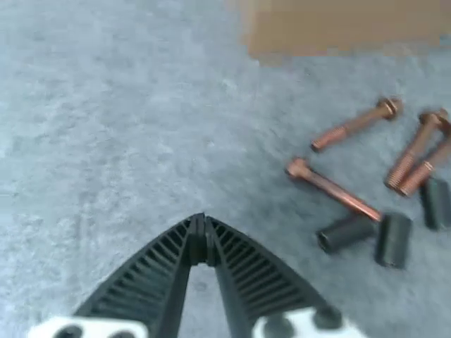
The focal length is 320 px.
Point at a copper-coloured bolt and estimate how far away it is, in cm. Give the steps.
Location: (431, 121)
Opposite edges: (397, 187), (438, 110)
Size in the image = √((438 - 397)² + (187 - 110)²) = 87 px
Actual size ≈ 6.7 cm
Depth = focal length × actual size / size in the image = 320 × 6.7 / 87 = 24.6 cm
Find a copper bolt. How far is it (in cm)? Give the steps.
Location: (389, 108)
Opposite edges: (313, 141), (401, 102)
Size in the image = √((401 - 313)² + (141 - 102)²) = 96 px
Actual size ≈ 7.2 cm
Depth = focal length × actual size / size in the image = 320 × 7.2 / 96 = 24.0 cm
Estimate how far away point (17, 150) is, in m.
0.24
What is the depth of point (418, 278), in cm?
22.0
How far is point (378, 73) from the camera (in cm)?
26.9
